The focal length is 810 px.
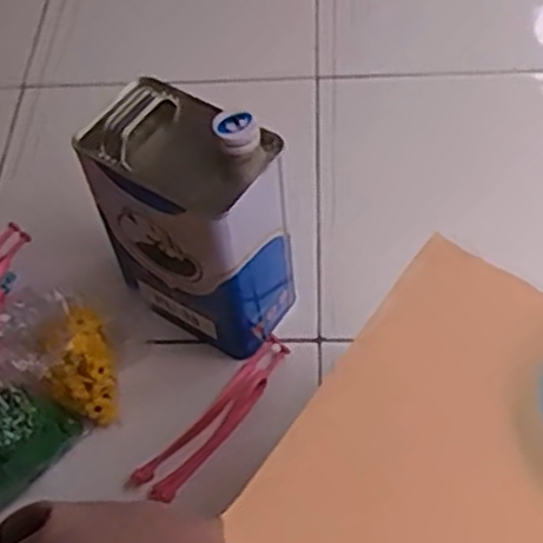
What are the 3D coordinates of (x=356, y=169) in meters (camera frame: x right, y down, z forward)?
(0.111, -0.134, 1.059)

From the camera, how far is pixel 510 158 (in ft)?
3.426

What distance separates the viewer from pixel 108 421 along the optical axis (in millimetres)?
782

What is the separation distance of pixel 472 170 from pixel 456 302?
54.1 centimetres

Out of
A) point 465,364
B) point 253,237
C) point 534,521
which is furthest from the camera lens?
point 253,237

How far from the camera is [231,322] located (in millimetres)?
800

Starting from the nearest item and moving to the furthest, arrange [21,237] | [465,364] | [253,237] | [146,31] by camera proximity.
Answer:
[465,364]
[253,237]
[21,237]
[146,31]

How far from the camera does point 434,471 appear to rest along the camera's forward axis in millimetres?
509

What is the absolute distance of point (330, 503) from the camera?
1.674ft

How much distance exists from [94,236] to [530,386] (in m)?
0.544

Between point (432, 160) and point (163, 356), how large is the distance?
453mm

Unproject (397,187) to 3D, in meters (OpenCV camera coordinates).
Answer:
(0.166, -0.110, 1.067)

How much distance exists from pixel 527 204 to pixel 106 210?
0.570 m

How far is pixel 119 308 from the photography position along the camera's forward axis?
2.771 ft

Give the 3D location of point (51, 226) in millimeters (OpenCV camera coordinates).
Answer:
(-254, -52, 936)

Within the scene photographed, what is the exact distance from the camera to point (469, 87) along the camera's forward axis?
1038 millimetres

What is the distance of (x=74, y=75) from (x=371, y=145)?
40.2 centimetres

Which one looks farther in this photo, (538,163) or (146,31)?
(146,31)

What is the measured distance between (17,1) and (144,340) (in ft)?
2.677

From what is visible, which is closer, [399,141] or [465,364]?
[465,364]

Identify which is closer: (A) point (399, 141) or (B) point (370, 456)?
(B) point (370, 456)

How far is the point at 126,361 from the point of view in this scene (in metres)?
0.834

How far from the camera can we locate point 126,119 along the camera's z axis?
684 millimetres
